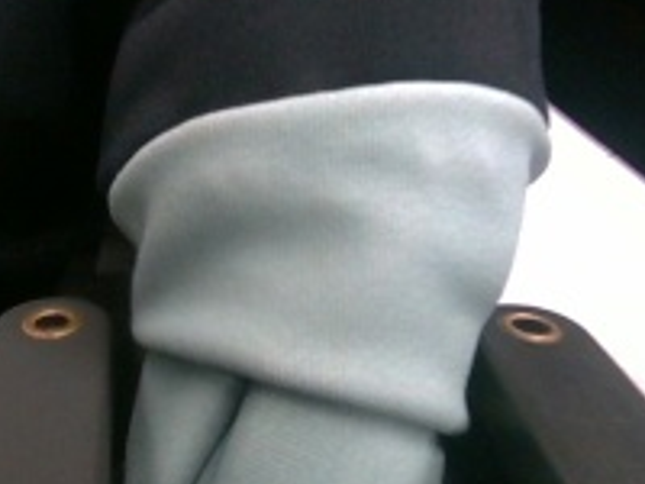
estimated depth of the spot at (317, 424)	0.067 metres.
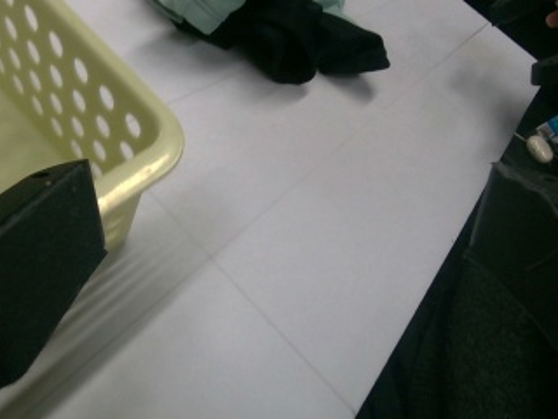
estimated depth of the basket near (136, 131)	0.142 metres.
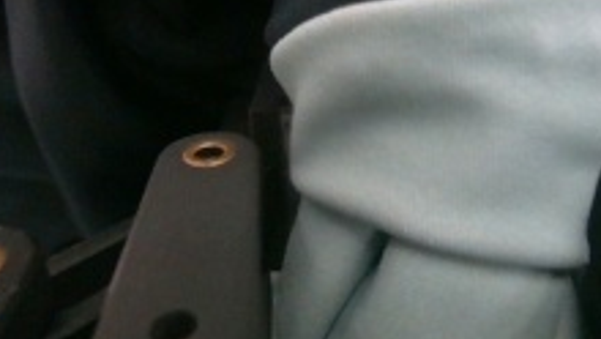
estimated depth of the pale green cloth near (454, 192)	0.069 metres.
